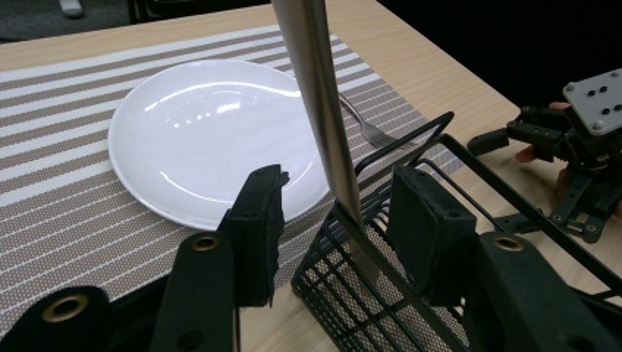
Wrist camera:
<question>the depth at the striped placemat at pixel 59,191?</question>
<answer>237 mm</answer>
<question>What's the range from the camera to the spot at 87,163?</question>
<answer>255 mm</answer>
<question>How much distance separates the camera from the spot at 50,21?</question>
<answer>1286 mm</answer>
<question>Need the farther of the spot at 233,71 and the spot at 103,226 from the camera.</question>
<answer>The spot at 233,71</answer>
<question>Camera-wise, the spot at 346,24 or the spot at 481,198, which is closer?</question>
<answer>The spot at 481,198</answer>
